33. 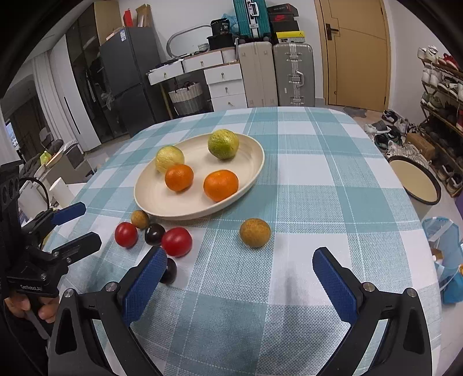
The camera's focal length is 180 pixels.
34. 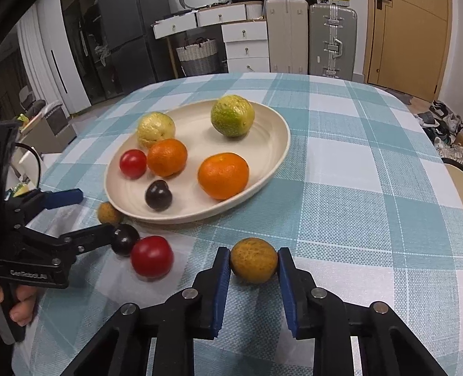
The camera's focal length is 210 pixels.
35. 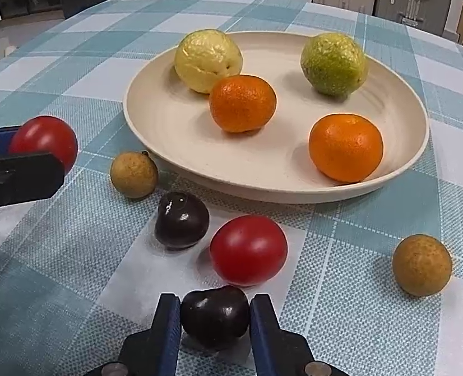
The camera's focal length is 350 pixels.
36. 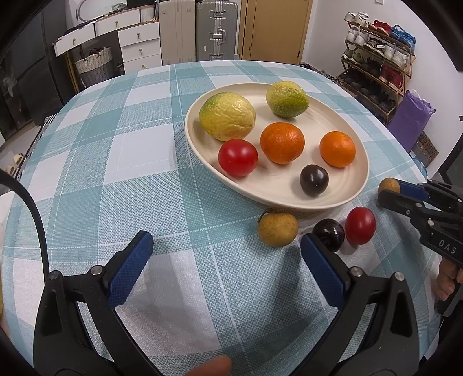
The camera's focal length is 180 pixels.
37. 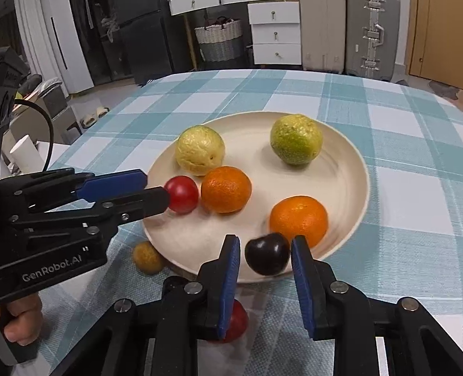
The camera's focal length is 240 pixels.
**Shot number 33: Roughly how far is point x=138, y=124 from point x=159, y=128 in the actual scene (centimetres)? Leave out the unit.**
235

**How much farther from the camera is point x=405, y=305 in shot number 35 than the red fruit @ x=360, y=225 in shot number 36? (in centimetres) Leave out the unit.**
4

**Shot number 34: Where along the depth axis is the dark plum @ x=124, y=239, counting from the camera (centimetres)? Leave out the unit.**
14

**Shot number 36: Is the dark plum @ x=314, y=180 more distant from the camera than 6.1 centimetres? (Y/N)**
Y

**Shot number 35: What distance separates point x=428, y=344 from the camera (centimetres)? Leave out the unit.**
12

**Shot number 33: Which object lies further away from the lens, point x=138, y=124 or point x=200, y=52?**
point x=138, y=124

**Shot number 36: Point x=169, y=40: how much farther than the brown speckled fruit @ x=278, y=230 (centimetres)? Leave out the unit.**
117

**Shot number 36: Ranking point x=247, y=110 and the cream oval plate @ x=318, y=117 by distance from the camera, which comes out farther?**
cream oval plate @ x=318, y=117

